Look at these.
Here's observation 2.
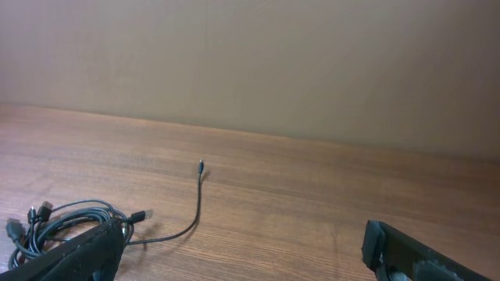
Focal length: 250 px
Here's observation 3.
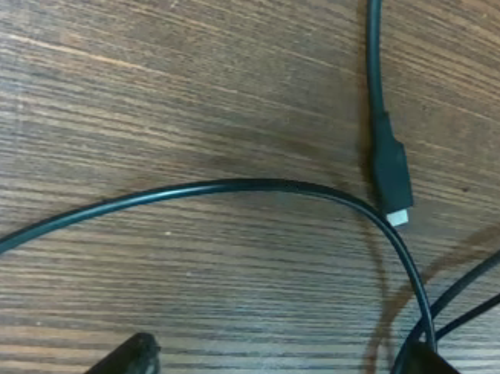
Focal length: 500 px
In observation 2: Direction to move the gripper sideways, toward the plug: left.
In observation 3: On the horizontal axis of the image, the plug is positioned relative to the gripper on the right.
